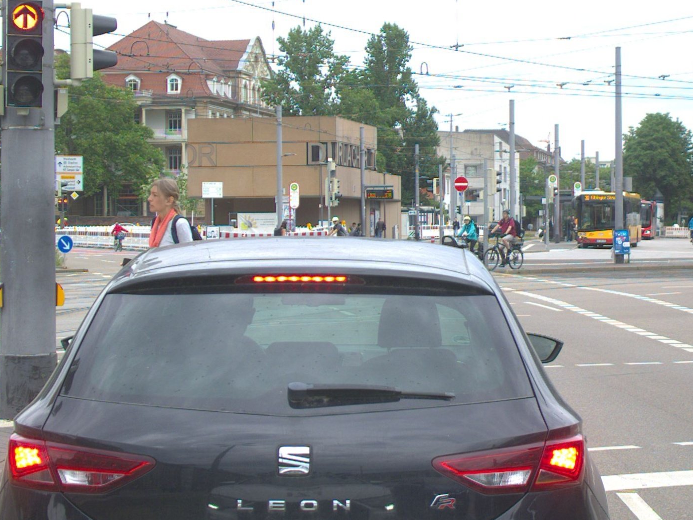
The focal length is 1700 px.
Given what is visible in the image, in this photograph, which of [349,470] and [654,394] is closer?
[349,470]

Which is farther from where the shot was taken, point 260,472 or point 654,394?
point 654,394

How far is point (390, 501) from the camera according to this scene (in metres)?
4.18

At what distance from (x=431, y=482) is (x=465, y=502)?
144mm

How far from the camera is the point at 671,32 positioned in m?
35.9

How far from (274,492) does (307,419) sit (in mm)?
256

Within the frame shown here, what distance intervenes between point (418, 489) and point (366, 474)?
0.15 m

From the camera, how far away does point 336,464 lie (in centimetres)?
415

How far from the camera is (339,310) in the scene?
475 centimetres

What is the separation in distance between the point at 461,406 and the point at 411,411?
0.22 meters

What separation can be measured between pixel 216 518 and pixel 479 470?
26.0 inches

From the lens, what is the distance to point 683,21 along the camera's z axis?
3391cm

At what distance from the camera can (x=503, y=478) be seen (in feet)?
14.2

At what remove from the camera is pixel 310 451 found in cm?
421

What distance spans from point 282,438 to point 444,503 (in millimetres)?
431

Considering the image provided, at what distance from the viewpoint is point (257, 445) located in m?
4.18

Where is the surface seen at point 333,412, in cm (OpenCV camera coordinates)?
(-3, 38, 426)

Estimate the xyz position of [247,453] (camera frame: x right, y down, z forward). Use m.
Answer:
(-0.24, 0.47, 4.21)

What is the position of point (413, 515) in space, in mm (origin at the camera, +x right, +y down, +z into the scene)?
(166, 630, 4234)

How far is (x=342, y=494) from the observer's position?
422 cm
